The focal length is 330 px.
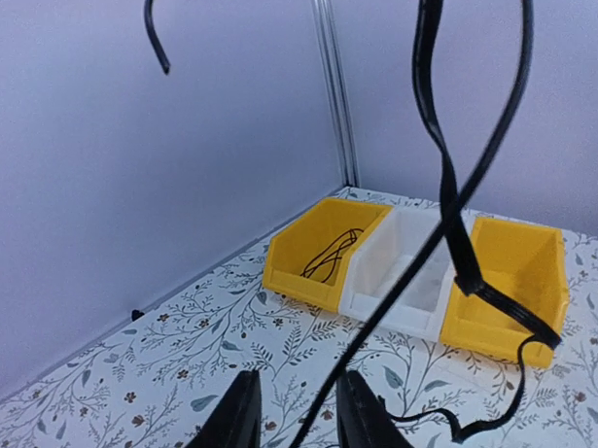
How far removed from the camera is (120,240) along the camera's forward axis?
18.04 inches

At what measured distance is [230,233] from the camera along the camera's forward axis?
60.9 cm

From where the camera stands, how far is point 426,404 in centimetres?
26.8

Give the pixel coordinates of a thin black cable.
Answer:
(377, 316)

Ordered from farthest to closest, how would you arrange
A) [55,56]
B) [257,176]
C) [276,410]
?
[257,176]
[55,56]
[276,410]

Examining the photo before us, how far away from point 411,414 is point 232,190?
1.519ft

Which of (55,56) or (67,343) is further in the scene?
(67,343)

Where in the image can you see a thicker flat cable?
[447, 153]

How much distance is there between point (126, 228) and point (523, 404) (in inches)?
21.82

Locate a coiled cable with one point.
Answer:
[331,255]

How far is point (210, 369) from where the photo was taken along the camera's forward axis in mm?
357

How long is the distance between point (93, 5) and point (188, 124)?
0.248m

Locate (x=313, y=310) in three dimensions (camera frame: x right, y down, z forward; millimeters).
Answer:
(19, 113, 423)

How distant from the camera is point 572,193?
1.457 ft

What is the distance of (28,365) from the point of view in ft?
1.201

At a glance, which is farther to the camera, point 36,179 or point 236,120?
point 236,120

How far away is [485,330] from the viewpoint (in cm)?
27.6

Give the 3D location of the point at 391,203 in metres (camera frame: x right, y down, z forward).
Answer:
(0.186, -0.041, 0.649)

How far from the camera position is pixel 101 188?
0.422m

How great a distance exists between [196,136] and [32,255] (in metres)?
0.320
